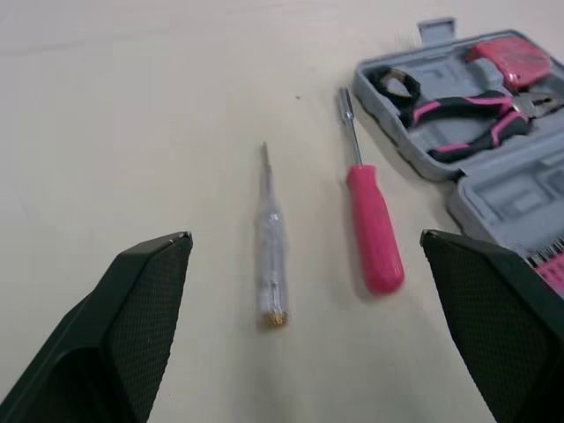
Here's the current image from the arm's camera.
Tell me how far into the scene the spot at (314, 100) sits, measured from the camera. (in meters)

Looks like 0.290 meters.

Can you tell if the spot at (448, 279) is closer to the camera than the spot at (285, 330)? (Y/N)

Y

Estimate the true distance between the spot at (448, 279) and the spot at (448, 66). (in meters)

They're about 0.282 meters apart.

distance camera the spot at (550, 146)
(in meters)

0.254 meters from the camera.

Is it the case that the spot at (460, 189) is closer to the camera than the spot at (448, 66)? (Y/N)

Y

